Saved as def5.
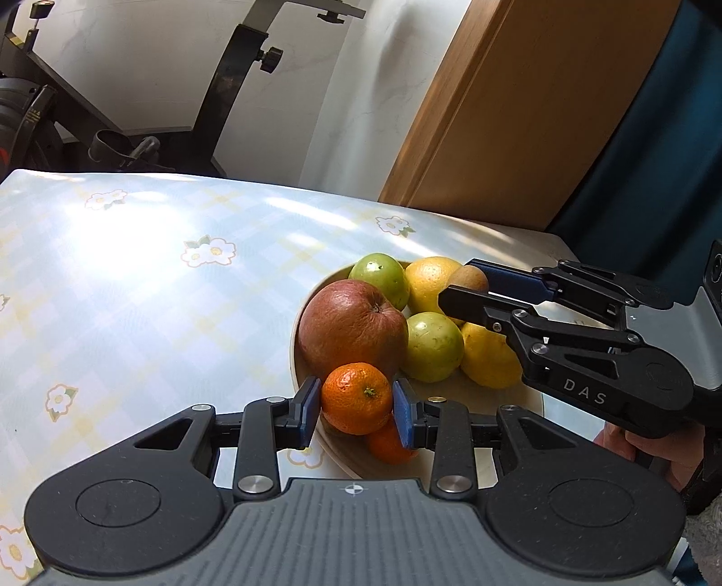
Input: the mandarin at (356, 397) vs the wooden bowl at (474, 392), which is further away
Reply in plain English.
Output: The farther one is the wooden bowl.
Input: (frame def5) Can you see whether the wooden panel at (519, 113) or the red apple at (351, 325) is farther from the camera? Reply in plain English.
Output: The wooden panel, it's more distant.
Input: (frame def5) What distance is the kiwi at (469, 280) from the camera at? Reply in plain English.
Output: It's roughly 185 mm from the lens.
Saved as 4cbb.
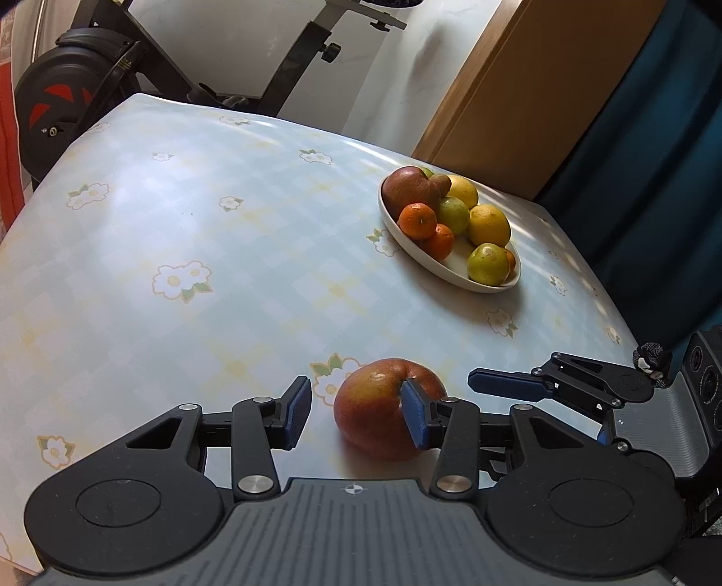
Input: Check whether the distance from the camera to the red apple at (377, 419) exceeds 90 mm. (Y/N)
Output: Y
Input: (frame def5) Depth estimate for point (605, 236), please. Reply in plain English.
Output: It's 498 mm away.
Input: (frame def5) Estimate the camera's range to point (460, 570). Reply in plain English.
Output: Approximately 38 mm.
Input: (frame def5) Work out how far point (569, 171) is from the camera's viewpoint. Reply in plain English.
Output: Its depth is about 443 mm.
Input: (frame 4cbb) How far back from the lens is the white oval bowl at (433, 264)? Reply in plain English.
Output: Somewhere near 306 mm.
